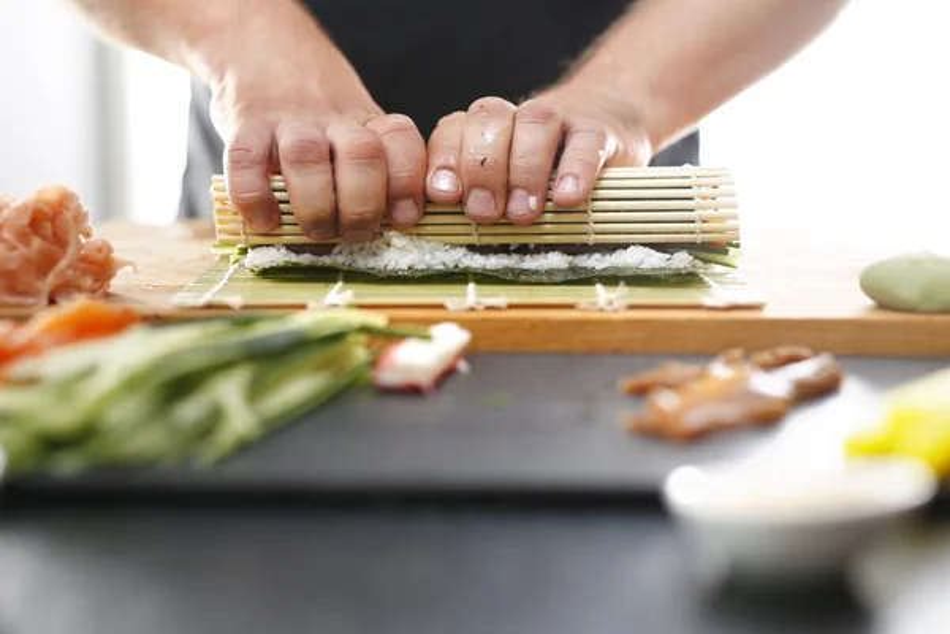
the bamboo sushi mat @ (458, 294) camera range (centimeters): 75.8
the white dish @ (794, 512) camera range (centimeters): 49.8
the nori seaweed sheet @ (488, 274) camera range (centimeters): 78.1
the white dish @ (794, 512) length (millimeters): 75
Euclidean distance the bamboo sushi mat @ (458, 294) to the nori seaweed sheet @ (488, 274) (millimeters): 28
